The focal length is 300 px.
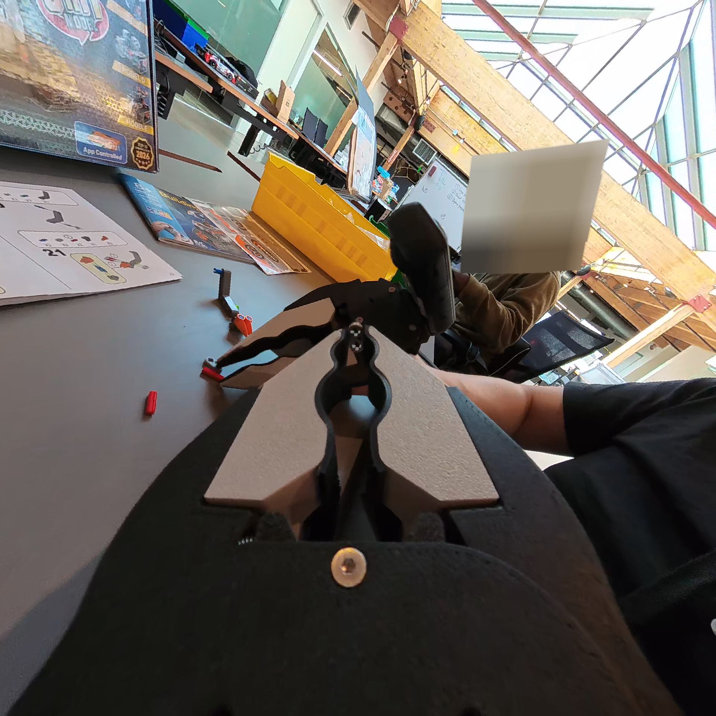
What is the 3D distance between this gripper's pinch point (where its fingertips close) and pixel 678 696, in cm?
27.9

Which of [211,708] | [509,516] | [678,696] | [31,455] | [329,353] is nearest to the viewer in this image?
[211,708]

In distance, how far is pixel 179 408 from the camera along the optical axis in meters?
0.19

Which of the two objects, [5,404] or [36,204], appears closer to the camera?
[5,404]

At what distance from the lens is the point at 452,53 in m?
4.87

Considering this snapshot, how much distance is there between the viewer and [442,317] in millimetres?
235

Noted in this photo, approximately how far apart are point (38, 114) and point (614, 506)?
0.59 m

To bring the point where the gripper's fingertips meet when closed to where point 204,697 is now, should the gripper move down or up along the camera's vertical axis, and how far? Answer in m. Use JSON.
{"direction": "down", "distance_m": 0.058}

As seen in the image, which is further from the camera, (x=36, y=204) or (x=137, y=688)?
(x=36, y=204)

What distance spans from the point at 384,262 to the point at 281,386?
480 millimetres

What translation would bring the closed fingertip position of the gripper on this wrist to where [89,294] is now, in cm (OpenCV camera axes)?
(-19.0, -3.0, 6.0)

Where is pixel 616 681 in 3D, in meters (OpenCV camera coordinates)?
(0.034, 0.042, 0.039)

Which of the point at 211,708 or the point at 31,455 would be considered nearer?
the point at 211,708

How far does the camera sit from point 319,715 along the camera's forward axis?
1.45 inches

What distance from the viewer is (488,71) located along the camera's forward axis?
483.4 centimetres

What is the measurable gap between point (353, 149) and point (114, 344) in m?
1.33

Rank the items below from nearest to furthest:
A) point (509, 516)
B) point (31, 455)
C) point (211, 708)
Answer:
point (211, 708) → point (509, 516) → point (31, 455)

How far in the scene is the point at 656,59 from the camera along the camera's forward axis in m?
4.76

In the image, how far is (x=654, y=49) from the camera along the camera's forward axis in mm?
4722

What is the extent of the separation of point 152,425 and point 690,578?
0.36 m

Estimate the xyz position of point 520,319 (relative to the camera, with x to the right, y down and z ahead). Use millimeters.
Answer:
(525, -126, 972)

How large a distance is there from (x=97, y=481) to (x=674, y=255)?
7371 mm

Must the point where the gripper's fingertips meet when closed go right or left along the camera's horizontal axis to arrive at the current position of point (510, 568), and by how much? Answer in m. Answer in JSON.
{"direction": "right", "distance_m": 0.027}

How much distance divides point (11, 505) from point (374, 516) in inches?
7.00

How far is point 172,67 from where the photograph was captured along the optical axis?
5.160 ft

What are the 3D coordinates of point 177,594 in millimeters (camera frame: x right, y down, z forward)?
(-28, 37, 47)

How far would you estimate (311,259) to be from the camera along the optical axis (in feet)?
1.88
